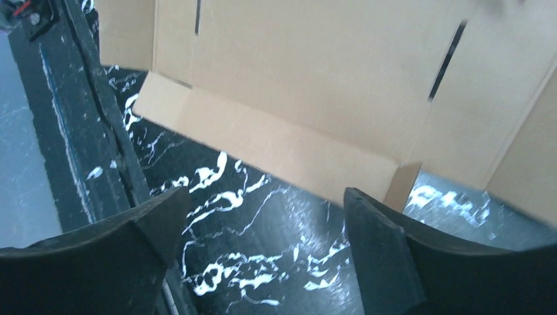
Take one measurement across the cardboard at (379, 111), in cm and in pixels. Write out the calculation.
Physical size: about 41.1 cm
Edges: (136, 111), (529, 111)
Size in the image = 529 - 136 = 393 px
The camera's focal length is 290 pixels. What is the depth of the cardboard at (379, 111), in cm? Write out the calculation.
Distance from the camera = focal length * physical size / size in the image = 290 * 41.1 / 393 = 30.3 cm
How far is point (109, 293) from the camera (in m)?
0.08
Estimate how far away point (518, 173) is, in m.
0.23
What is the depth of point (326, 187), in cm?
28.2
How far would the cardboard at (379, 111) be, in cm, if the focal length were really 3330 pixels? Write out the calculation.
Distance from the camera = focal length * physical size / size in the image = 3330 * 41.1 / 393 = 348.3 cm
